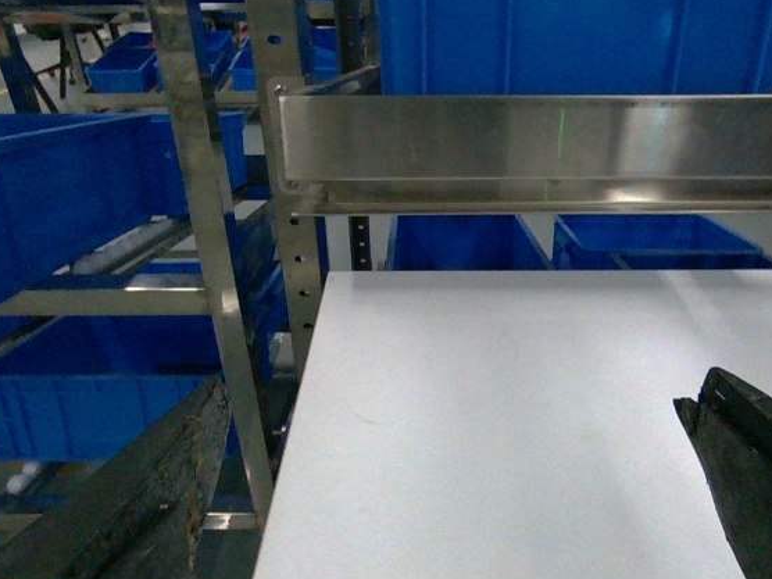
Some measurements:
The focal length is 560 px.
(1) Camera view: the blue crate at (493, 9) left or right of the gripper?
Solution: Right, no doubt.
